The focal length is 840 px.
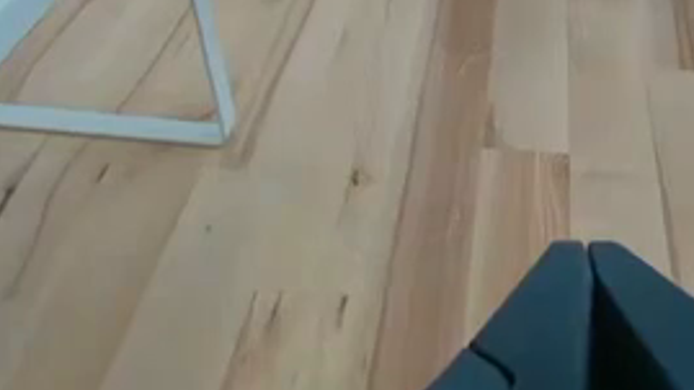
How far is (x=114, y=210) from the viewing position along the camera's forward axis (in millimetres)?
417

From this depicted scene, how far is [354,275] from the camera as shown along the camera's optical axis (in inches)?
14.75

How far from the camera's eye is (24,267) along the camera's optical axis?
39.5 centimetres

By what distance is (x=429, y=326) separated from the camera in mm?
351

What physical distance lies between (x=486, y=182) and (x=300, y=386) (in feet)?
0.451

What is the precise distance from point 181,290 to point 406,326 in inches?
3.83

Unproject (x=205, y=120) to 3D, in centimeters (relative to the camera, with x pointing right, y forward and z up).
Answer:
(-7.2, 46.1, 4.0)

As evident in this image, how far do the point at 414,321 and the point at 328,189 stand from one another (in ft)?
0.296

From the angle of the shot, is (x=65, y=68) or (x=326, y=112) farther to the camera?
(x=65, y=68)

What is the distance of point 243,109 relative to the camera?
464 millimetres

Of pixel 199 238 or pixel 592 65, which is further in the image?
pixel 592 65

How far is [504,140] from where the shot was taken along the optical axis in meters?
0.432

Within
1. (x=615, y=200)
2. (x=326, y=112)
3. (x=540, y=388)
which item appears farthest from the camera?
(x=326, y=112)

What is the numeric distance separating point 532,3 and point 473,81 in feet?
0.314

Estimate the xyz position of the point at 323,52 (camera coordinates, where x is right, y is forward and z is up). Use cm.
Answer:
(-1.2, 49.9, 8.4)

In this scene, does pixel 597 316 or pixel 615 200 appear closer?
pixel 597 316

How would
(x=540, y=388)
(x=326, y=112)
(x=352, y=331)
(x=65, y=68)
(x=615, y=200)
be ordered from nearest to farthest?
(x=540, y=388), (x=352, y=331), (x=615, y=200), (x=326, y=112), (x=65, y=68)

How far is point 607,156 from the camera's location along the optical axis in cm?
41.7

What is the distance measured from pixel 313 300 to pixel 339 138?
106mm

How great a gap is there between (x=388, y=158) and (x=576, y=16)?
17.7 cm

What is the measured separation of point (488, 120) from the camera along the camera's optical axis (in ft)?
1.460

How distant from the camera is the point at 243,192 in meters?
0.419

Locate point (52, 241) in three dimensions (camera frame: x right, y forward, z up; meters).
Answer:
(-0.127, 0.404, -0.019)
